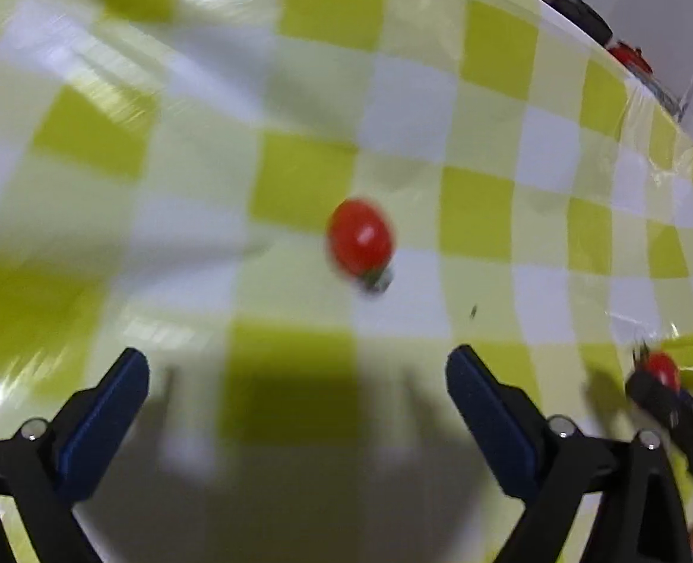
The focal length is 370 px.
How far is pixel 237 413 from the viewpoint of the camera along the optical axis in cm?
13.1

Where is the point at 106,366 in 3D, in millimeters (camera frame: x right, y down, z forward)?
(-94, 36, 120)

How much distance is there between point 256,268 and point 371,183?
0.08 m

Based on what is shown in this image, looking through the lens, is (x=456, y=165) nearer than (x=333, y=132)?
No

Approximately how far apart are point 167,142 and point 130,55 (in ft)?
0.19

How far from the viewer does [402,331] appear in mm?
179

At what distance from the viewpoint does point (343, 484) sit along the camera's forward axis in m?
0.13

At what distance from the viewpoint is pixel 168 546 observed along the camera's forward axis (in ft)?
0.30

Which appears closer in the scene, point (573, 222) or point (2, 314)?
point (2, 314)

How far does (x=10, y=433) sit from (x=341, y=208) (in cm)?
18.1

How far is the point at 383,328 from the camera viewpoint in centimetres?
17.7

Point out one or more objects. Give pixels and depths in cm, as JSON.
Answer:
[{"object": "green-and-white checked tablecloth", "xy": [62, 125], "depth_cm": 11.7}, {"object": "small red cherry tomato", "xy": [359, 238], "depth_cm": 17.4}]

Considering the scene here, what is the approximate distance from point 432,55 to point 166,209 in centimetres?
16.5

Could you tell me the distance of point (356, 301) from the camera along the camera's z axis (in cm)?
18.1

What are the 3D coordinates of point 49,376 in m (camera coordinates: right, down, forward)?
(-0.115, 0.041, 0.106)

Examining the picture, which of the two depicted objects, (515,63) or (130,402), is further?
(515,63)

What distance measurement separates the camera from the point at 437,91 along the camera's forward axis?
187mm

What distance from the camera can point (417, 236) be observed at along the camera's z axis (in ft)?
0.70
